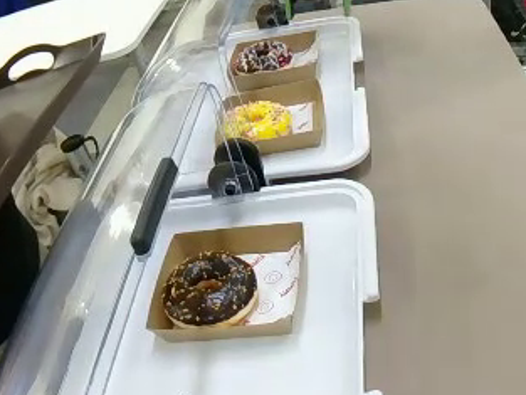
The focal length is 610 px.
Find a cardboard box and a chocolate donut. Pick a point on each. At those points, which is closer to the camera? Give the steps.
Cardboard box: pixel (269, 239), depth ~ 62.8 cm
Chocolate donut: pixel (209, 291), depth ~ 56.9 cm
Depths: 56.9 < 62.8
Closer to the camera: chocolate donut
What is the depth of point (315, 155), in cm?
74.2
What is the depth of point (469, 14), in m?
1.019
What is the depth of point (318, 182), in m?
0.680
